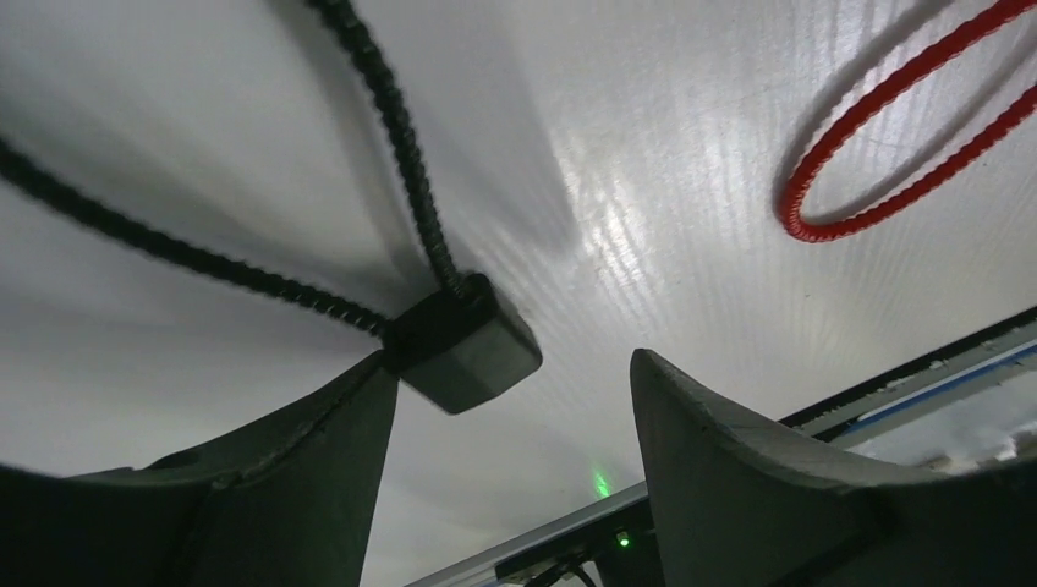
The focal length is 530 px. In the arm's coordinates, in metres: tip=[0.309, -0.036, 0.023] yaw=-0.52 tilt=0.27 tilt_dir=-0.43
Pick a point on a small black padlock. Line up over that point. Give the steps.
Small black padlock: pixel (462, 349)
Going straight down, the gripper lands at: (513, 357)
Error right in the image ≈ -0.014 m
Error up in the image ≈ 0.014 m
Image right, in the arm's axes = (cos(yaw), sin(yaw)) = (cos(-0.52), sin(-0.52)) = (0.868, -0.497)
Image up, in the arm's axes = (-sin(yaw), cos(yaw)) = (0.497, 0.868)
Move = error right * image right + error up * image up = -0.014 * (0.868, -0.497) + 0.014 * (0.497, 0.868) = (-0.005, 0.019) m
Goal = tip + move = (0.309, -0.036) + (-0.005, 0.019) = (0.304, -0.017) m
Length of the move = sqrt((-0.005)^2 + 0.019^2) = 0.01965 m
Already lined up (within 0.02 m)? 0.01965 < 0.02, so yes
